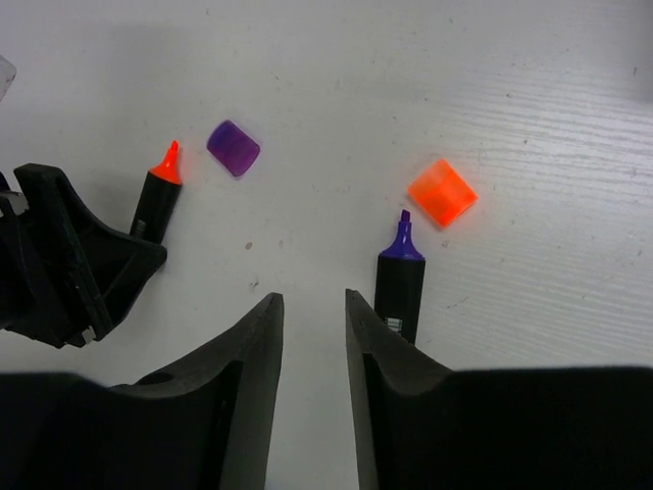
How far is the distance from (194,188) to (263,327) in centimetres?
21.2

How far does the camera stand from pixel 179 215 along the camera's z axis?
0.30 metres

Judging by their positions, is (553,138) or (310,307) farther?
(310,307)

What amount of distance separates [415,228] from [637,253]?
0.11 metres

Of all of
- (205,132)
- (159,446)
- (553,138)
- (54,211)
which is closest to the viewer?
(159,446)

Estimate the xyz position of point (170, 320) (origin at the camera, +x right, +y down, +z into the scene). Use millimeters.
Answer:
(-116, 53, 297)

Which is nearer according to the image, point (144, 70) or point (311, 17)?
point (311, 17)

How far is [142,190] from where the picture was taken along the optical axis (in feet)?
0.95

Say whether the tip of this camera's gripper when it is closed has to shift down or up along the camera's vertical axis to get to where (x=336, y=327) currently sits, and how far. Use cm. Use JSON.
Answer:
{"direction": "down", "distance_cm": 3.1}

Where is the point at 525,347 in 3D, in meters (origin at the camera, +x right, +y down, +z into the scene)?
(0.109, 0.055, 0.220)

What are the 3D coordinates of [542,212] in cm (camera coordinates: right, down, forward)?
(11.7, -1.9, 21.8)

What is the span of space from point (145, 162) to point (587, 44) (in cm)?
29.6

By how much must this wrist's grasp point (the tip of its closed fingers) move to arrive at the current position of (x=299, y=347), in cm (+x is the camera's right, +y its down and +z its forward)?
(-1.4, 4.6, 11.4)

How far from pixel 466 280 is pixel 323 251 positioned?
8.8 centimetres

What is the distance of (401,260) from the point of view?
227mm

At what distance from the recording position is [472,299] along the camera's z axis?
229mm

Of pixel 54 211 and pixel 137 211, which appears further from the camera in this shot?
pixel 137 211

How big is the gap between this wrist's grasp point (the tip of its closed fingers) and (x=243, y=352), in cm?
6.2

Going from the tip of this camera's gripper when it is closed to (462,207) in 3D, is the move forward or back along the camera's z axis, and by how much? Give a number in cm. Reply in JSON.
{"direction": "forward", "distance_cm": 7.3}

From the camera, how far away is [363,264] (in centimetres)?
25.0

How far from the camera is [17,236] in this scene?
18.0 centimetres

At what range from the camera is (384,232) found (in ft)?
0.81

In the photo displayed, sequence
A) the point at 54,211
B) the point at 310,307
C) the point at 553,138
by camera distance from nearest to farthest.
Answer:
the point at 54,211 → the point at 553,138 → the point at 310,307

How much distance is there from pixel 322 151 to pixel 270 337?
0.565ft

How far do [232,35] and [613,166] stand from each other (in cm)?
25.3

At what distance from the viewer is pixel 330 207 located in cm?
25.8

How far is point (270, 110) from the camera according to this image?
0.893 ft
